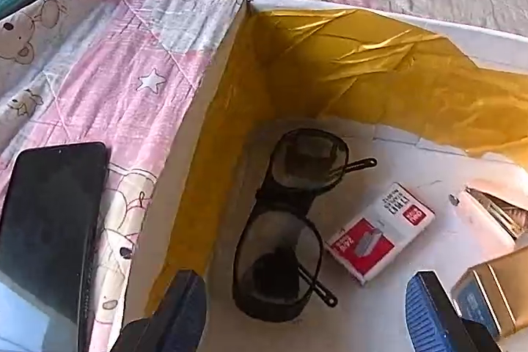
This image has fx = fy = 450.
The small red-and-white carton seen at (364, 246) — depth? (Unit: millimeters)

Close to 279 mm.

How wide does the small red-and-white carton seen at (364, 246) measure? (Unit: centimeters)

That'd be about 3.7 cm.

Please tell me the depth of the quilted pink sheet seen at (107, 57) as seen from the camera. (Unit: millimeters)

Its depth is about 401 mm.

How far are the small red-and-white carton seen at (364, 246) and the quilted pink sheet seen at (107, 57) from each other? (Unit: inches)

Approximately 11.9 in.

